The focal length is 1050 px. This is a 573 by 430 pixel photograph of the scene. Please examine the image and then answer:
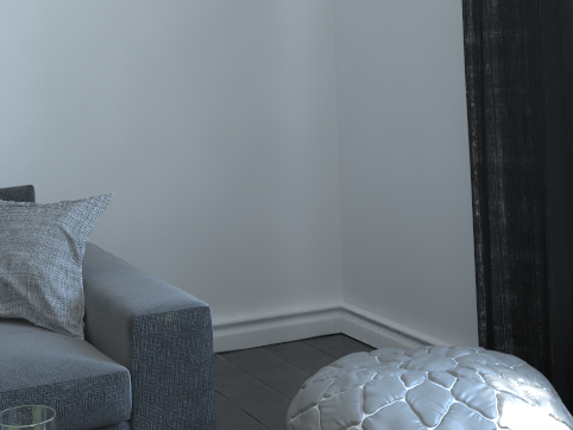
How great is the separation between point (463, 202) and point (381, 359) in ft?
3.10

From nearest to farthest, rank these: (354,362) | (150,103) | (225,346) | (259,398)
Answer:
(354,362), (259,398), (150,103), (225,346)

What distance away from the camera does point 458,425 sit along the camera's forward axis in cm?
236

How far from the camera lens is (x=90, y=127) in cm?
370

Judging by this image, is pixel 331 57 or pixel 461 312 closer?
pixel 461 312

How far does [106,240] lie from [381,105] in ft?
3.64

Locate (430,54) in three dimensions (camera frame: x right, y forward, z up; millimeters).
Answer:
(495, 3571, 545)

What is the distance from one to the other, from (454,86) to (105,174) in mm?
1265

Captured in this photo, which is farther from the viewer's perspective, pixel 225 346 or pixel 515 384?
pixel 225 346

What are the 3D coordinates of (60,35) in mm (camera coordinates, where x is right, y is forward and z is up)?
(-795, 3603, 621)

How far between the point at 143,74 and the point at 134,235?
581mm

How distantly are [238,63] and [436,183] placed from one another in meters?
0.88

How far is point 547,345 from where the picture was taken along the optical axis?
118 inches

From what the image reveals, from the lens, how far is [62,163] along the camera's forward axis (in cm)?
367

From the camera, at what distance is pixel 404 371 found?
255 cm

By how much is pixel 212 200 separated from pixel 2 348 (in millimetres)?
1397

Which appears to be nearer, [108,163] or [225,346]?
[108,163]

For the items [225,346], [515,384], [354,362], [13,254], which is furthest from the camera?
[225,346]

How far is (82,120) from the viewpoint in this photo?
3.69 m

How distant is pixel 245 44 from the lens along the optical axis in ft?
12.9

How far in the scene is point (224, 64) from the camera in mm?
3914

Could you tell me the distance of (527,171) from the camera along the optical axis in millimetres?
3003

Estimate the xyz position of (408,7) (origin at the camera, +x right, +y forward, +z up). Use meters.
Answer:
(0.43, 3.65, 0.72)
